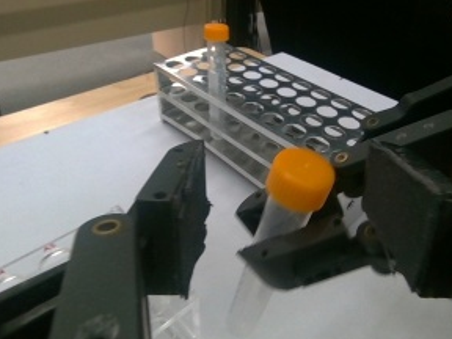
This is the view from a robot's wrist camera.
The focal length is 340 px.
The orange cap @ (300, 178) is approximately 0.02 m in width.
